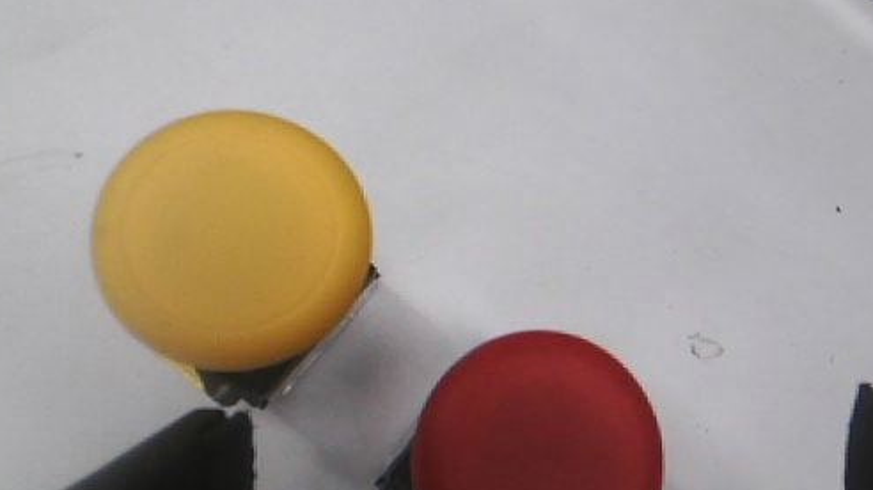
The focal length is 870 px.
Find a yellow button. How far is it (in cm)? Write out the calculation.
Pixel: (229, 245)
Opposite edges: (136, 335), (326, 144)
Apparent span = sqrt((326 - 136)^2 + (335 - 144)^2) = 269 px
Physical span: about 3.8 cm
Distance from the camera = focal length * physical span / apparent span = 870 * 3.8 / 269 = 12.3 cm
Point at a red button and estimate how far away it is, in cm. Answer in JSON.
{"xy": [538, 441], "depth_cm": 13.0}
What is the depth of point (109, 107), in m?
0.198
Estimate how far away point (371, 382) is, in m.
0.199
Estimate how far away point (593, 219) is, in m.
0.220
